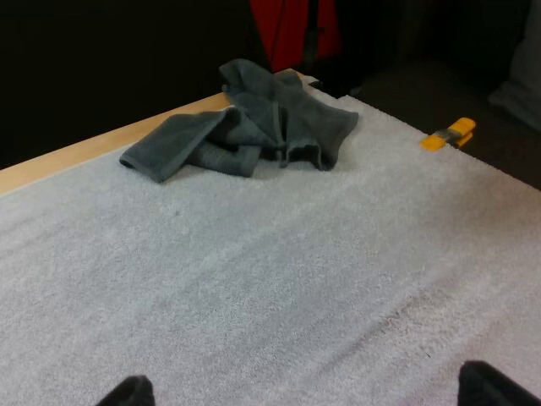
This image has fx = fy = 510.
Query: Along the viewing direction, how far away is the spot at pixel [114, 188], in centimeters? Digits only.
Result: 57.9
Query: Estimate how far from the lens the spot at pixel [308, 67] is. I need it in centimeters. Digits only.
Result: 96.0
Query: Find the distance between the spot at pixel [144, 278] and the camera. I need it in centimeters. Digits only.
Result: 49.8
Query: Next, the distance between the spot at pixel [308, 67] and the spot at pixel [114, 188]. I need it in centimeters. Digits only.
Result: 51.0
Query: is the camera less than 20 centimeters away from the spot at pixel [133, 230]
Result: no
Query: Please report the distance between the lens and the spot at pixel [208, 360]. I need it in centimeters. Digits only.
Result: 44.5
